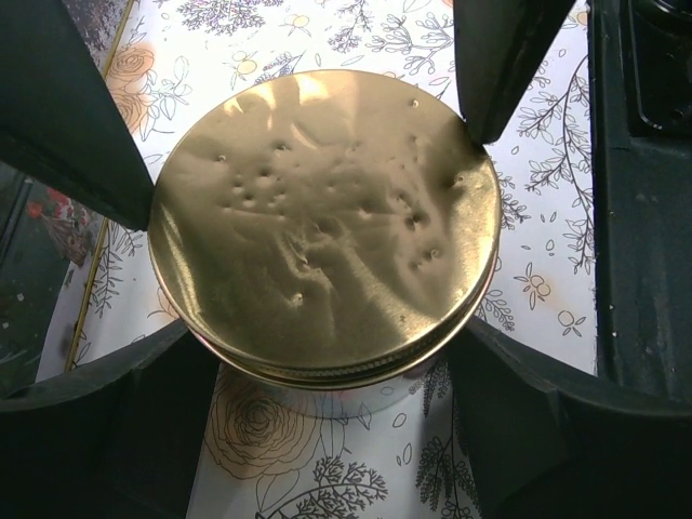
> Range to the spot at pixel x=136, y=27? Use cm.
24.9 centimeters
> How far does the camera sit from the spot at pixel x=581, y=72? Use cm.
21.3 centimeters
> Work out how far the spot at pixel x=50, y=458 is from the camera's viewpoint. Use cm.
6.1 centimeters
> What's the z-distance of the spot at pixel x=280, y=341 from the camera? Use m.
0.083 meters
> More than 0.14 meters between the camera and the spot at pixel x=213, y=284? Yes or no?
no
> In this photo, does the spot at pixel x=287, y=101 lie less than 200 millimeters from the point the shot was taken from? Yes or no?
yes
